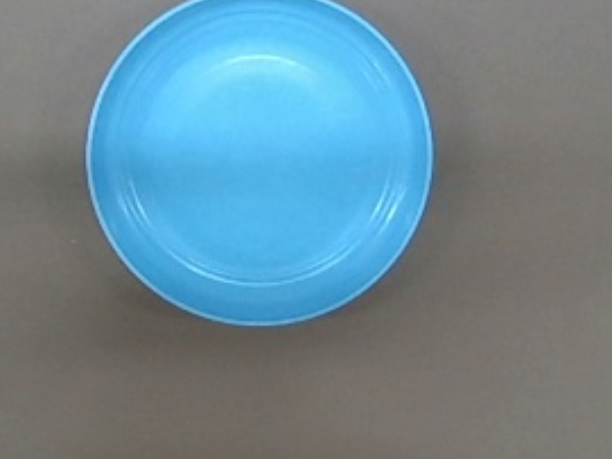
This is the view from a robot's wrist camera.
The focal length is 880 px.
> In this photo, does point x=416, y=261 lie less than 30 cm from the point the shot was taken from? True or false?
false
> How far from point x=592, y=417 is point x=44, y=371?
roughly 35.3 cm
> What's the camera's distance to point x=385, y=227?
roughly 52.4 cm
